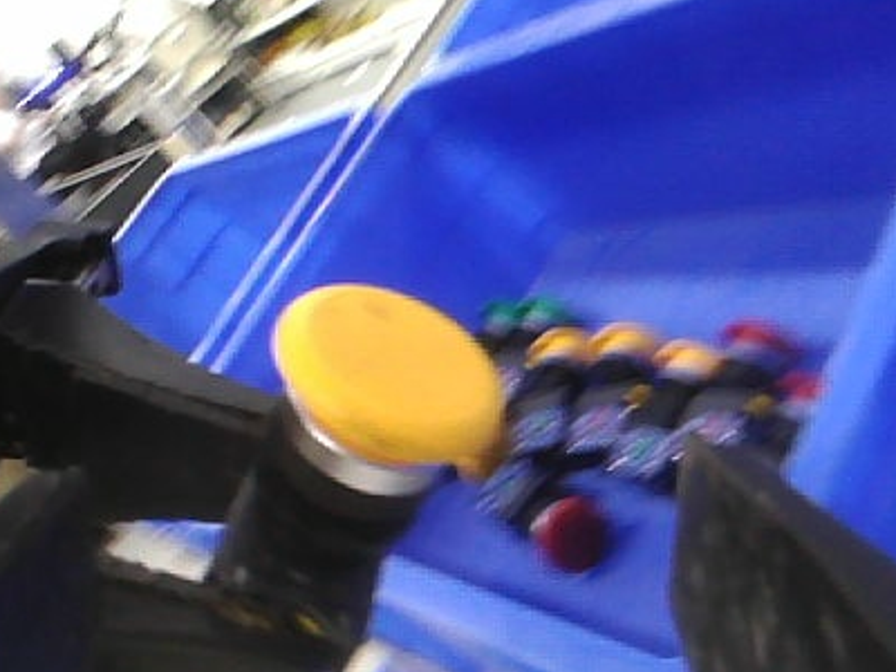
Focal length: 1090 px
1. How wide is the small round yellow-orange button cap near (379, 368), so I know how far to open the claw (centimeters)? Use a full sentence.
Measured across, the small round yellow-orange button cap near (379, 368) comes to 3.3 centimeters.
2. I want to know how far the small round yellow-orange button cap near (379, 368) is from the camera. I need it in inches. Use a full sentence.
The z-distance from the camera to the small round yellow-orange button cap near (379, 368) is 6.3 inches.
